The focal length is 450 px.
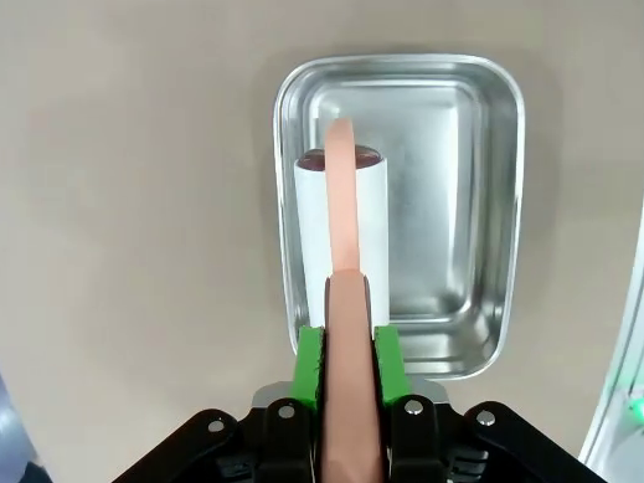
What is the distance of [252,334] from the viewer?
33.1 cm

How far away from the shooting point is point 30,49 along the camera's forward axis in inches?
10.94

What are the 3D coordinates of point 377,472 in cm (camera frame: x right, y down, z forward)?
(1.3, 5.7, 10.0)

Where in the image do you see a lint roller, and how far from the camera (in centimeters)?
(339, 215), 16.7 centimeters

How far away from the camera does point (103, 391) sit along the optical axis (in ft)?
1.22

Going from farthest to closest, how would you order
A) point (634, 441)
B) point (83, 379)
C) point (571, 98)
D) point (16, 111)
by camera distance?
point (634, 441) → point (83, 379) → point (16, 111) → point (571, 98)

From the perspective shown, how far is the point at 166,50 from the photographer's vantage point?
0.888 feet

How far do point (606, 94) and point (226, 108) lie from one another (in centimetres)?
25.2

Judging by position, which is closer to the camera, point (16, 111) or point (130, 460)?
point (16, 111)

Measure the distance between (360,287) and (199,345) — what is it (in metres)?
0.22

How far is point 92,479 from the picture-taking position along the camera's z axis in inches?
16.84

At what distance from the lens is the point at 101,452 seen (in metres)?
0.41

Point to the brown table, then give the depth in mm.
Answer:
(111, 178), 304 mm

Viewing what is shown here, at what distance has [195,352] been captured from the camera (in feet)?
1.12

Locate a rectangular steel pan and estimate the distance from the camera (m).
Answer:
[494, 178], 0.251 m

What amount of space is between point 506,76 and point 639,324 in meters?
0.42

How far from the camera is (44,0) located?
0.27 meters

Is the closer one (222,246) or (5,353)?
(222,246)

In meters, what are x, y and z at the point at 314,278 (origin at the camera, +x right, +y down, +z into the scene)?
(-0.004, 0.017, 0.210)

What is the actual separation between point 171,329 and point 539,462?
1.002ft
